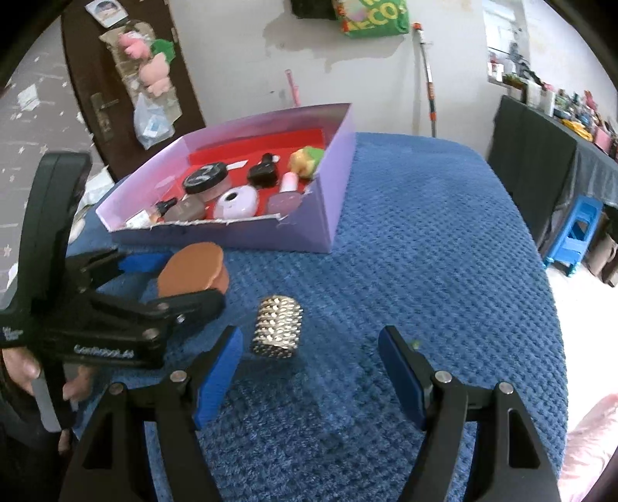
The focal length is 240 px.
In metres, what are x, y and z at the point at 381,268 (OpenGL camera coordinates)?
(0.051, -0.001, -0.162)

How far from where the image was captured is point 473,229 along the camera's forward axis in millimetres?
170

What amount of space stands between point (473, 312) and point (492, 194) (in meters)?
0.165

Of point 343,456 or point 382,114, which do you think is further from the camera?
point 382,114

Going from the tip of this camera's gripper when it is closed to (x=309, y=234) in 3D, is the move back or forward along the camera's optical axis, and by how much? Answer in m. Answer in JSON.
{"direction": "forward", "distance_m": 0.036}

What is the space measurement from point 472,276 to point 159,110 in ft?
4.252

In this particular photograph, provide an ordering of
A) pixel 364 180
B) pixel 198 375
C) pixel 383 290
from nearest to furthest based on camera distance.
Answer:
pixel 198 375, pixel 383 290, pixel 364 180

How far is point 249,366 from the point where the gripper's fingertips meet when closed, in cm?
4.4

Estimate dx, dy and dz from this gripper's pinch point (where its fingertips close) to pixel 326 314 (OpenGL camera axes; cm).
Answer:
(1.0, 0.8, -1.6)

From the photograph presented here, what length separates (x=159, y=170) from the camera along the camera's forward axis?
314 millimetres

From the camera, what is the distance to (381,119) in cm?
107.6

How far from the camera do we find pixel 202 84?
105.3 cm

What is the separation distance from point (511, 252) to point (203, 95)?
1.705 meters

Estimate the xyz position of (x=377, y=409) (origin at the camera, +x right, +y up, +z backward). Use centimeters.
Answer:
(3.5, -7.2, -10.2)

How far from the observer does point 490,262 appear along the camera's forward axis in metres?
0.145

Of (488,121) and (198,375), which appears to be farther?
(488,121)

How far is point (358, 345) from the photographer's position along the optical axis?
128 mm

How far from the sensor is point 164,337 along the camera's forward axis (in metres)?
0.101

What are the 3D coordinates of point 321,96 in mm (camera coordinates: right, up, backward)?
(63, 939, -1049)

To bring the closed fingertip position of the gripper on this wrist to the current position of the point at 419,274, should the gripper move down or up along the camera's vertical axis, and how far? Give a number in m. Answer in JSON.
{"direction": "up", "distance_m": 0.032}

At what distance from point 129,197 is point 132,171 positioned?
874mm

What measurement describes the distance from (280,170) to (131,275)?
22.2cm

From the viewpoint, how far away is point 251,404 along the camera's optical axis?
115mm

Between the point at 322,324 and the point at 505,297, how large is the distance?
132 mm

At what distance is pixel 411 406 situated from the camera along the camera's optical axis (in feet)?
0.221

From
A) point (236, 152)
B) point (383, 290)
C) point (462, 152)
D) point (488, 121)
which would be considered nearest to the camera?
point (383, 290)

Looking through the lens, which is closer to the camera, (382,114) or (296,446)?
(296,446)
